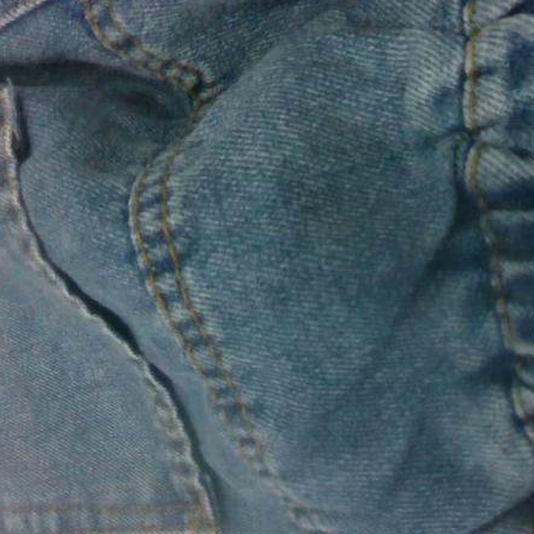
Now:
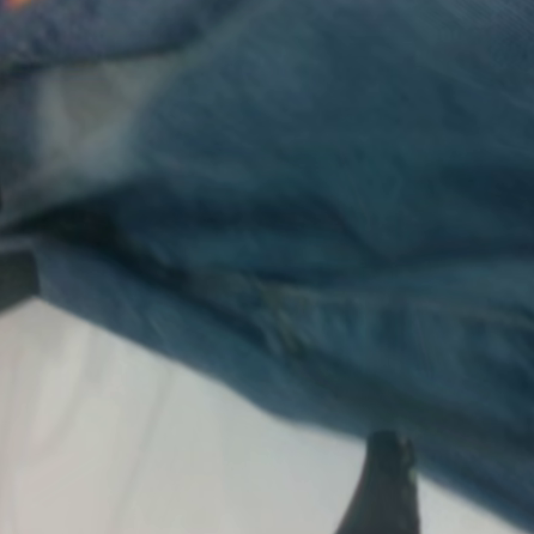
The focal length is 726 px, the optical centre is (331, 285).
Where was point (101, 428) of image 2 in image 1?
out of view
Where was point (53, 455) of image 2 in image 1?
out of view
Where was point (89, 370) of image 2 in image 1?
out of view
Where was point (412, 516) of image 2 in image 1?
on the gripper
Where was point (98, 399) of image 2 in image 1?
out of view
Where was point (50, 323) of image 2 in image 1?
out of view
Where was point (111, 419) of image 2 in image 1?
out of view
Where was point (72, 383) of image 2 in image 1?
out of view
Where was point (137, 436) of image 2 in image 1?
out of view
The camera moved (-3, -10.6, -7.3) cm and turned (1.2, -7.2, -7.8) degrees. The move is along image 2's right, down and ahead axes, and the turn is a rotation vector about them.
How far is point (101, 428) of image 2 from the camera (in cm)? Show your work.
In image 1: out of view, so can't triangulate
Depth by eye ~ 39.9 cm
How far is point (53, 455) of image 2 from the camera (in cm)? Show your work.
In image 1: out of view, so can't triangulate
Depth by eye ~ 43.0 cm
